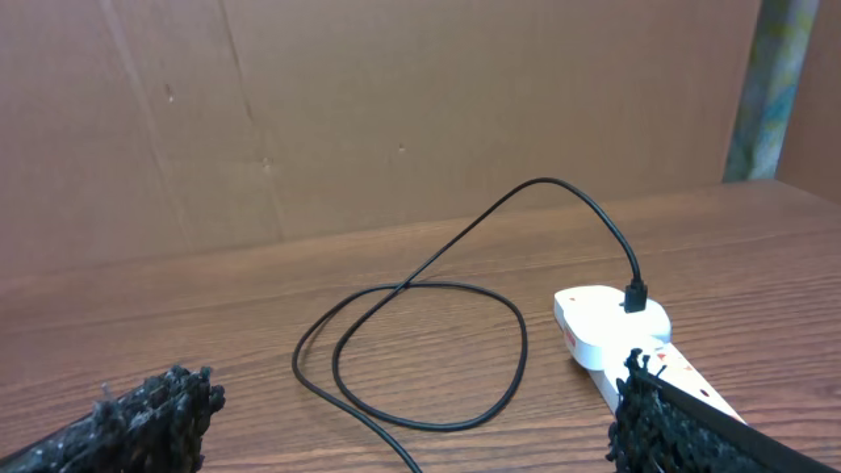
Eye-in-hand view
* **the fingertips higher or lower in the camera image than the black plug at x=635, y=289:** Lower.
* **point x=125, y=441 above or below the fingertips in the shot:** Below.
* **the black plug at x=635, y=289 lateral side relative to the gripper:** Right.
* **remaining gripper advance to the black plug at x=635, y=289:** 0.184 m.
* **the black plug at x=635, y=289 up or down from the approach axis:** Down.
